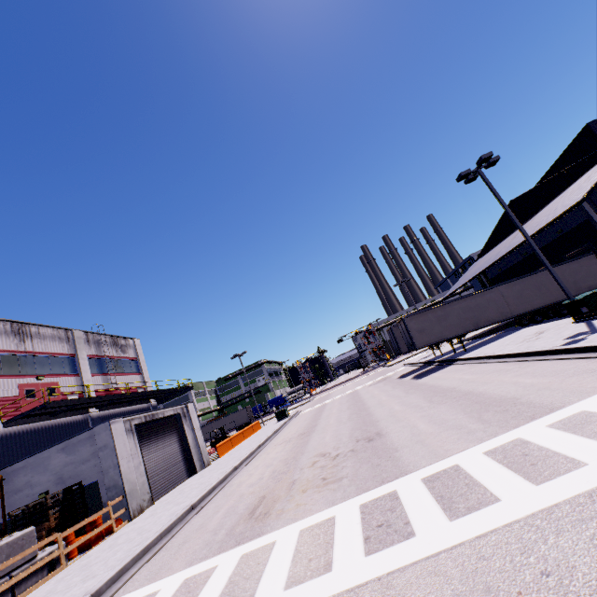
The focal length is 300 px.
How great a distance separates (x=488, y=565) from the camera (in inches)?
138

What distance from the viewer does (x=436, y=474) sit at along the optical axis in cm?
625

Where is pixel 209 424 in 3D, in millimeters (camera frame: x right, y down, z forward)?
(-17216, 24427, 57688)

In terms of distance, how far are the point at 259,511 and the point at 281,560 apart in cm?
346

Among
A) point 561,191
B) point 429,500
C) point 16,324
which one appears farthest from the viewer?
point 561,191

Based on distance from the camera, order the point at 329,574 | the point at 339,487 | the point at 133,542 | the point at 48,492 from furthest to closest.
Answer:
the point at 48,492 → the point at 133,542 → the point at 339,487 → the point at 329,574

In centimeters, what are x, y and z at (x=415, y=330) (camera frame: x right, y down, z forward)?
(928, 255, 2366)

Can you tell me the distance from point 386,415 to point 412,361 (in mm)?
24639

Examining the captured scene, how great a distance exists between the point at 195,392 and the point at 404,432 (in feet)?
252

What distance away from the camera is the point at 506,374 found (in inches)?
465

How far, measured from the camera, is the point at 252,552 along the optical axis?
21.0 feet

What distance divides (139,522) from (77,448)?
5.66 m

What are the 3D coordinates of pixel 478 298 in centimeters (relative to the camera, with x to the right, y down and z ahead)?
(1422, -4, 2352)

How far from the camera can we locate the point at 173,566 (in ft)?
24.7

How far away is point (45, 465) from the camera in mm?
15781

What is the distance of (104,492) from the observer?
1502 centimetres

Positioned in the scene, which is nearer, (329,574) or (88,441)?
(329,574)

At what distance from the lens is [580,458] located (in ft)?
15.4

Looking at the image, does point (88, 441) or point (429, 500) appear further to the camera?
point (88, 441)

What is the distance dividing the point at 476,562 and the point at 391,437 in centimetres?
694

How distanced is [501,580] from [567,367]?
8.83m

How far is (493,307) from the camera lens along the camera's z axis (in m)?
23.2

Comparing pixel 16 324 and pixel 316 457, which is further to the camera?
pixel 16 324
